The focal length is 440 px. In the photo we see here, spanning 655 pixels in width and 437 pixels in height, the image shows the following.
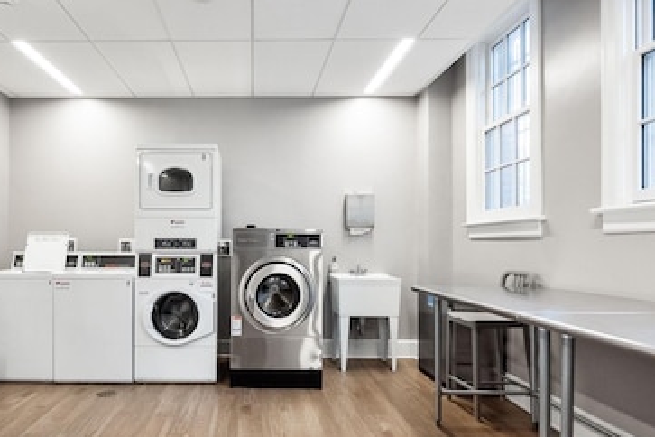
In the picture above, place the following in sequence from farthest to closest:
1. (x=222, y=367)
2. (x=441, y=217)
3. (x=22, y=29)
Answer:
(x=441, y=217)
(x=222, y=367)
(x=22, y=29)

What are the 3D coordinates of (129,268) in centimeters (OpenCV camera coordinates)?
(-170, 42, 343)

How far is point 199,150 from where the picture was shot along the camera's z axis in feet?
11.6

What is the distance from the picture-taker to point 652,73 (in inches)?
101

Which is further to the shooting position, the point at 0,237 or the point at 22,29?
the point at 0,237

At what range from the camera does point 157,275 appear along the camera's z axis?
129 inches

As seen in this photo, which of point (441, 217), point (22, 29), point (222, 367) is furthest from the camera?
point (441, 217)

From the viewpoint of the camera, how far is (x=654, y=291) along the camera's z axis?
2.27m

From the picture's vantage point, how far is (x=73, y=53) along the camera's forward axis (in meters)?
3.17

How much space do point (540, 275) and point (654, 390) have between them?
3.06ft

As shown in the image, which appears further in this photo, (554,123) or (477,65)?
(477,65)

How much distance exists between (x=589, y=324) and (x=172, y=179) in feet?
9.68

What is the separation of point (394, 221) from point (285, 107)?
1.59 metres

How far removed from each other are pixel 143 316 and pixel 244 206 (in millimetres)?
1582

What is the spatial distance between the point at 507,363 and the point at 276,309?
1736 mm

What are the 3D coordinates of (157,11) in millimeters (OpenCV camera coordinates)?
(-1097, -1295, 2719)

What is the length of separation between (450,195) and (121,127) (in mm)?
3292

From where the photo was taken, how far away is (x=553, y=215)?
299 cm

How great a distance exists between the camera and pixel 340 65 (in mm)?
3798

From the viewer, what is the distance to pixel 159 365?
323 cm

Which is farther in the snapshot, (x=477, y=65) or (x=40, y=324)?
(x=477, y=65)

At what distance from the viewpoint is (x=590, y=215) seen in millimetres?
2681

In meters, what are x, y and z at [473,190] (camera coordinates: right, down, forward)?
(1.17, -0.21, 4.06)
